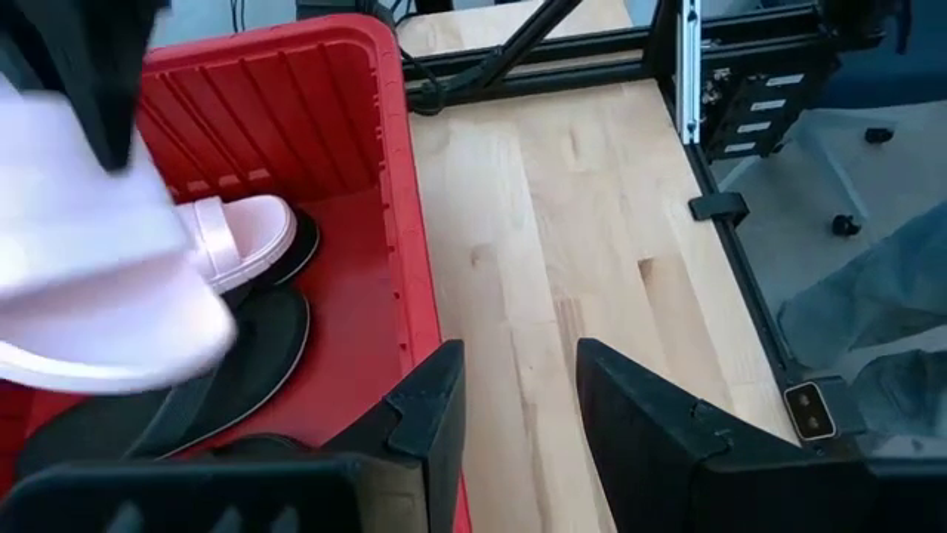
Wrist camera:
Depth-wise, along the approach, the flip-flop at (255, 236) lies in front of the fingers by 13.2 in.
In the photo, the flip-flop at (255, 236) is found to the left of the gripper.
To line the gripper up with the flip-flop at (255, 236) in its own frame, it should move 8.7 in to the left and 2.6 in down.
